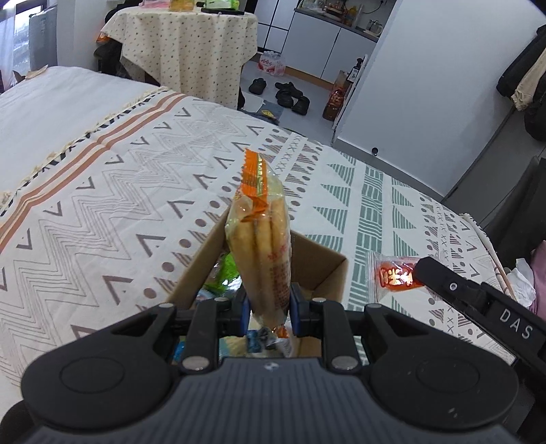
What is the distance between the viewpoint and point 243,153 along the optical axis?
0.556 metres

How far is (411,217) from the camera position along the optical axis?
1.802 feet

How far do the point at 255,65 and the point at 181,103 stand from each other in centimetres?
217.8

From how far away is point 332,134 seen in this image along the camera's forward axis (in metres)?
1.699

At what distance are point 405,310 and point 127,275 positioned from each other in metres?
0.443

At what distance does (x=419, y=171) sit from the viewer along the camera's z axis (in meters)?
1.492

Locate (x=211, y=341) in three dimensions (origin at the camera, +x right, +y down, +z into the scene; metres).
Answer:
(-0.018, 0.035, 0.070)

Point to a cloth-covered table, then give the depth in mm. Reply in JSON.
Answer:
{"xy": [191, 44], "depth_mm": 640}

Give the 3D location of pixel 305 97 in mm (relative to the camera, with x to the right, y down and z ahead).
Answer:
(271, -1007, 1780)

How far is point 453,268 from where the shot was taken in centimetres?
48.1

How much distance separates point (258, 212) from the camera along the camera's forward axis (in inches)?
3.29

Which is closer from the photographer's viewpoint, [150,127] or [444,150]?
[150,127]

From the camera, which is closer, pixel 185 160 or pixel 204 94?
pixel 185 160

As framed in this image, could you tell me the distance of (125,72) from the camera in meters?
0.991

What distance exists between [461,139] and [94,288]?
184.7 centimetres

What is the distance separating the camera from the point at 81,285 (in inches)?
10.48

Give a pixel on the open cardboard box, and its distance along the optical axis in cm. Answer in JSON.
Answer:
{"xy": [324, 266], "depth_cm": 30.7}

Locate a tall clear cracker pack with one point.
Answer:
(260, 239)

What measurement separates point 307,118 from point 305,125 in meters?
0.122
